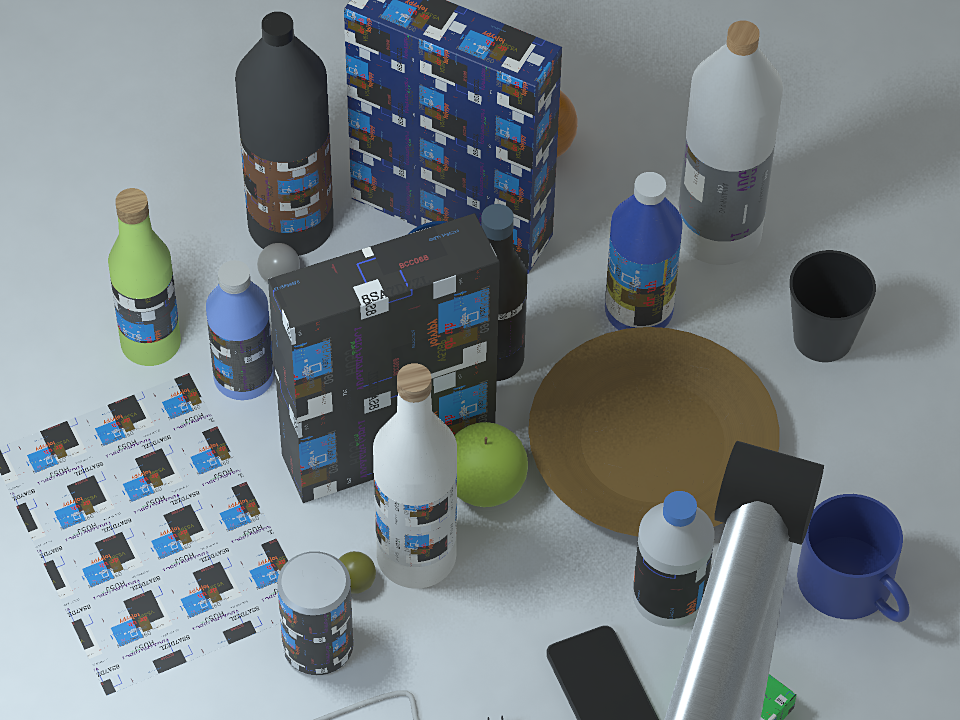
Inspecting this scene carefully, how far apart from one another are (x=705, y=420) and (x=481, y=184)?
0.320 metres

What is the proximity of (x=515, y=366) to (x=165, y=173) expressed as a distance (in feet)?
1.433

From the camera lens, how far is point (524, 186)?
3.012 meters

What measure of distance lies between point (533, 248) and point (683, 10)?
38.1cm

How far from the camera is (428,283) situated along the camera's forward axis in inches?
108.57

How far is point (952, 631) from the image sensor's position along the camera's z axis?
9.518ft

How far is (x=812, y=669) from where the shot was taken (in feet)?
9.439

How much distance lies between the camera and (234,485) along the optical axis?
298.3 cm

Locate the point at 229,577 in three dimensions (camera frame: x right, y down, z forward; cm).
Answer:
(-23.7, 20.6, 292.5)

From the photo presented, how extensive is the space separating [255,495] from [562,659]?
13.56 inches

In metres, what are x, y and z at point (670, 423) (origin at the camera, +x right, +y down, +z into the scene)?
(0.186, 0.062, 3.024)

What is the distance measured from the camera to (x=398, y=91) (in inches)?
117.80

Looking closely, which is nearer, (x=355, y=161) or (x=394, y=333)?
(x=394, y=333)

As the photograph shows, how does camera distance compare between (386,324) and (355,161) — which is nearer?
(386,324)

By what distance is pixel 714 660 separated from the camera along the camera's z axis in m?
2.176

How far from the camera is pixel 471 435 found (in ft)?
9.619
